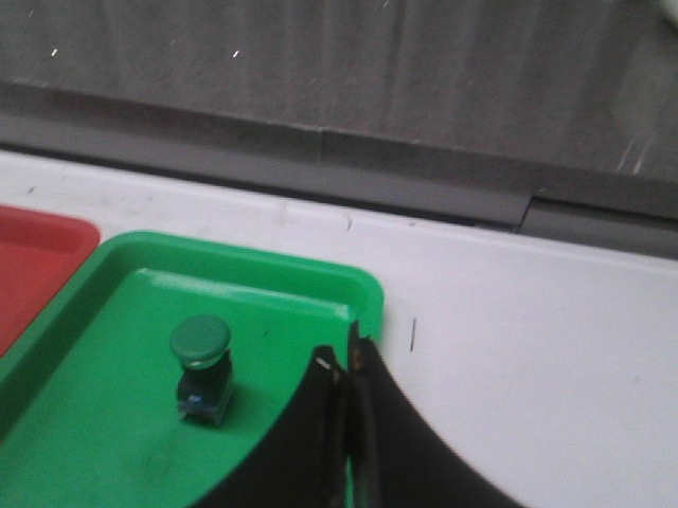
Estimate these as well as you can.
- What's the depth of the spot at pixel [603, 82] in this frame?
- Estimated at 26.6 in.
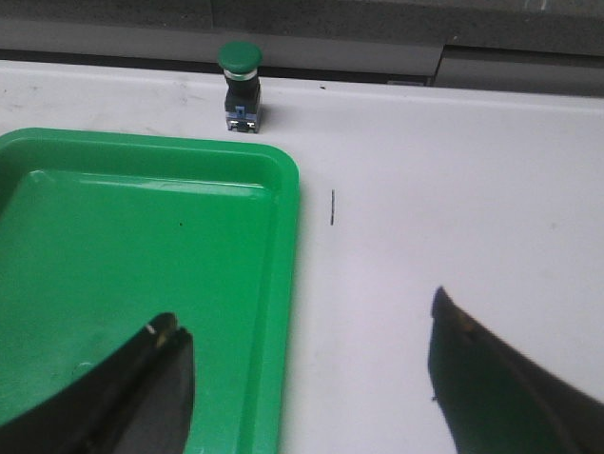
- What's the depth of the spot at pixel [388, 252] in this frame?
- Estimated at 14.8 in.
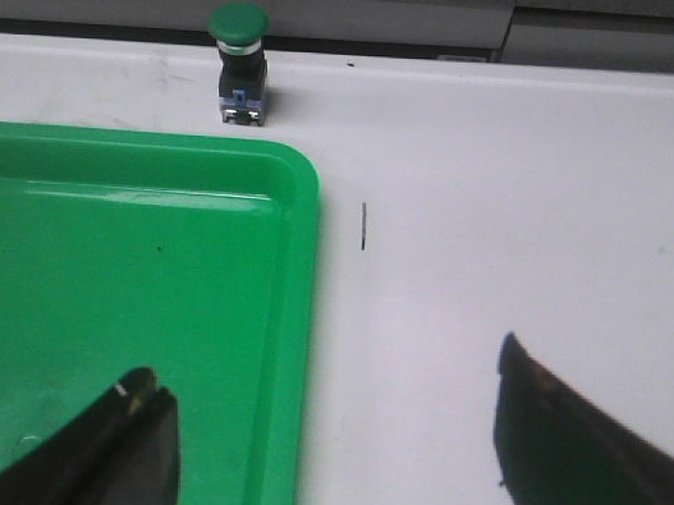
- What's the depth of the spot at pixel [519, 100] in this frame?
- Estimated at 18.7 in.
